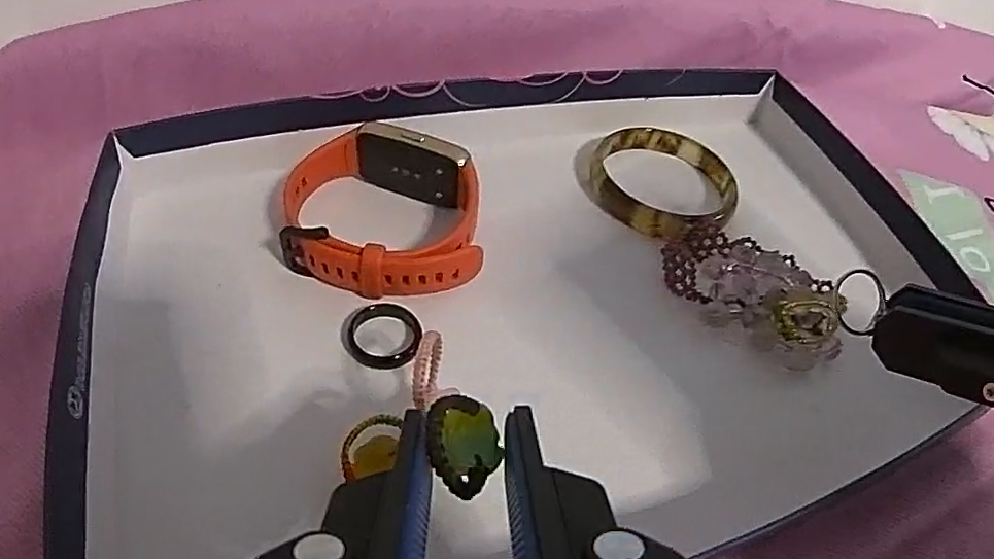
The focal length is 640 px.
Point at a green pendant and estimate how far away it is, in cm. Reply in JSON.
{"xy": [464, 446], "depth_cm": 12.4}
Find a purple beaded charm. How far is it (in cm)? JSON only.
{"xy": [756, 304], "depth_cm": 20.3}
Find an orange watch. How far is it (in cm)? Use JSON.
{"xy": [385, 211], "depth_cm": 22.8}
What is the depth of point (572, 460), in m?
0.169
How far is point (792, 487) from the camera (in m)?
0.164
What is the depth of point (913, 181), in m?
0.269
